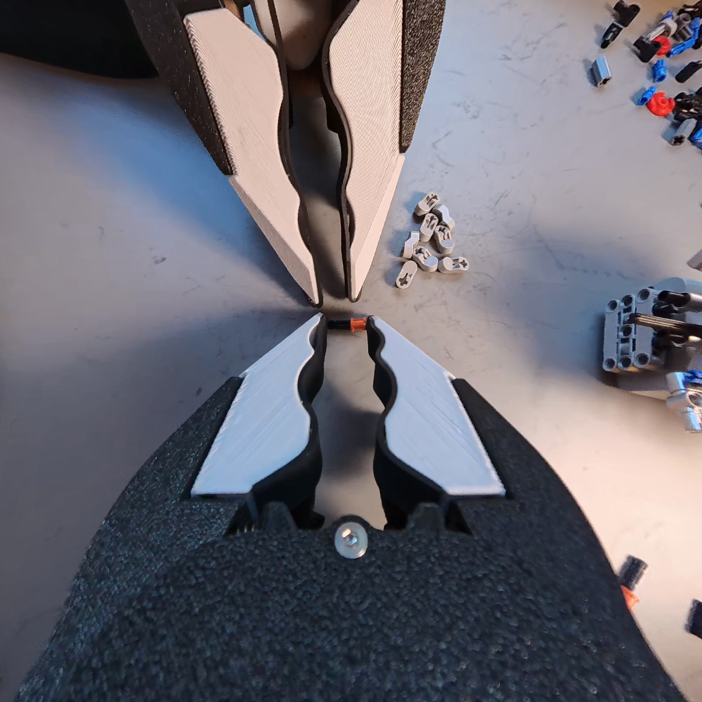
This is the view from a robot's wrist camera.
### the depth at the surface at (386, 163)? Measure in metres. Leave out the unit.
0.113

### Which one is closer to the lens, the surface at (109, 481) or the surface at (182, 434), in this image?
surface at (182, 434)

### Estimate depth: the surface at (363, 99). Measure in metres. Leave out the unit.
0.102

